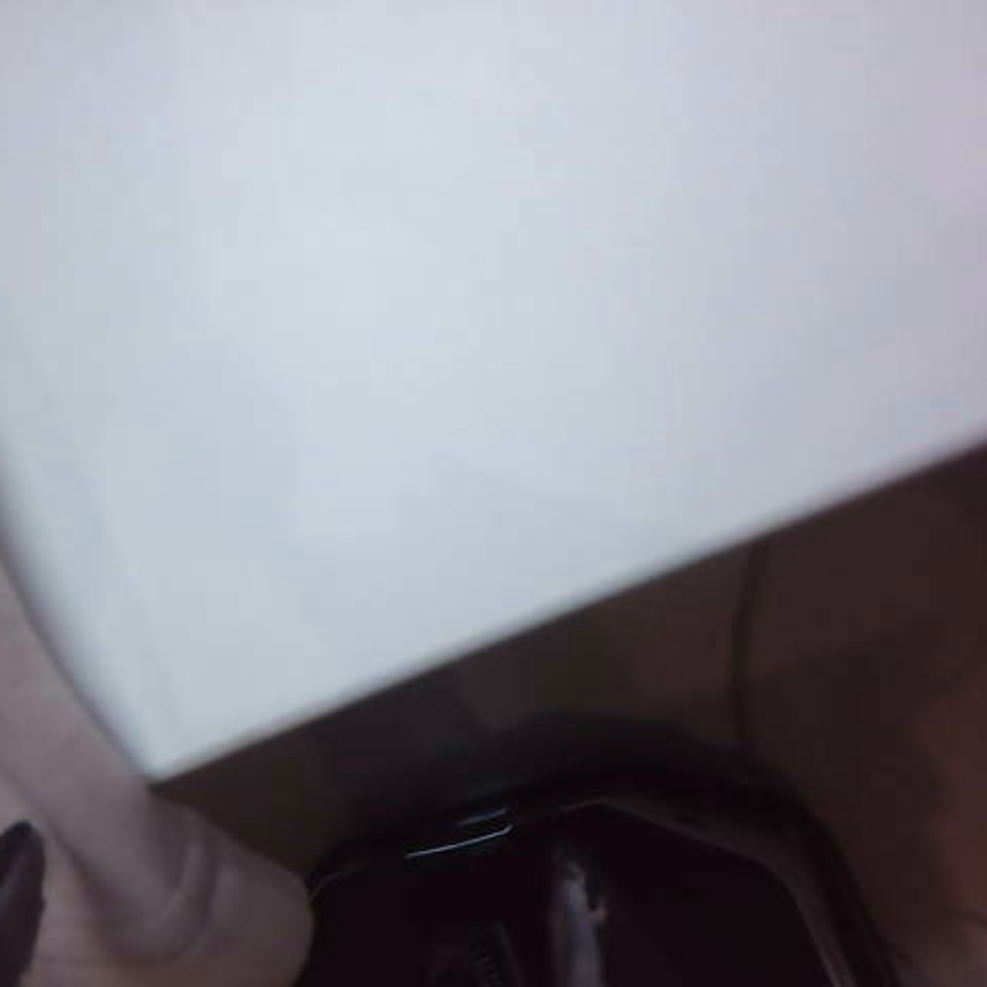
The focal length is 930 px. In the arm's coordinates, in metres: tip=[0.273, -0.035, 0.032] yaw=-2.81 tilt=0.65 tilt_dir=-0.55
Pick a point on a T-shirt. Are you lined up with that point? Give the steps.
T-shirt: at (196, 905)
Spot straight below the gripper: (323, 832)
Offset right in the image ≈ -0.020 m
Offset up in the image ≈ -0.015 m
Image right, in the arm's axes = (cos(yaw), sin(yaw)) = (cos(-2.81), sin(-2.81)) = (-0.946, -0.326)
Image up, in the arm's axes = (-sin(yaw), cos(yaw)) = (0.326, -0.946)
Move = offset right · image right + offset up · image up = -0.020 · (-0.946, -0.326) + (-0.015) · (0.326, -0.946) = (0.014, 0.021) m
Goal = tip + move = (0.273, -0.035) + (0.014, 0.021) = (0.287, -0.014) m
Distance to move = √(0.014² + 0.021²) = 0.025 m
Lined up (within 0.02 m)? 0.025 ≥ 0.02, so no
